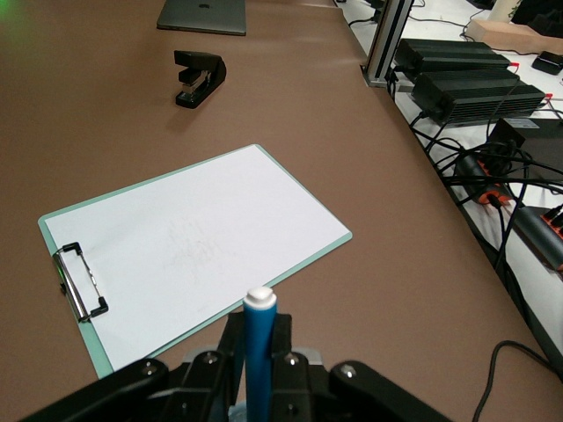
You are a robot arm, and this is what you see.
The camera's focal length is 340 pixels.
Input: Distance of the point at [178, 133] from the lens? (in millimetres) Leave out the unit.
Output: 537
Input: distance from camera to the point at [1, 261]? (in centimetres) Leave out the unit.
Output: 35.0
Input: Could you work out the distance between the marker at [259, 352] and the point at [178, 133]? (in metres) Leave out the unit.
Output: 0.457
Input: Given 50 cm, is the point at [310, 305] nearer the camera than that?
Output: yes
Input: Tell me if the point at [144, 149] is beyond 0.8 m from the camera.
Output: no
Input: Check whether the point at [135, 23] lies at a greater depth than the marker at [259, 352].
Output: yes
